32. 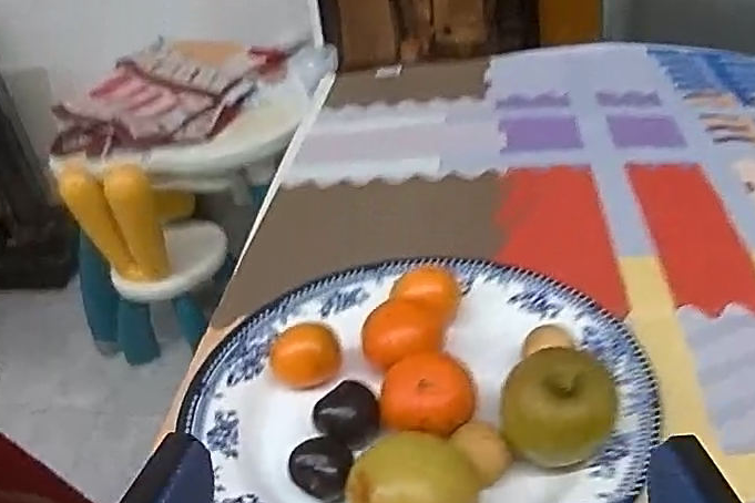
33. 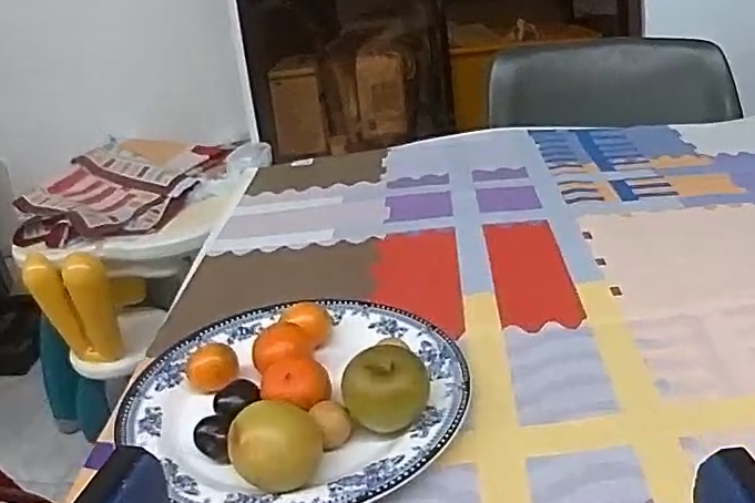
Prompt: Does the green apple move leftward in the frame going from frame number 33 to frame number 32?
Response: no

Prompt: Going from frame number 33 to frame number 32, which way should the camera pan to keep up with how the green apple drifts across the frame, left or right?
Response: right

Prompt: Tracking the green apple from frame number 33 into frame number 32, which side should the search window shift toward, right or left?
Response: right

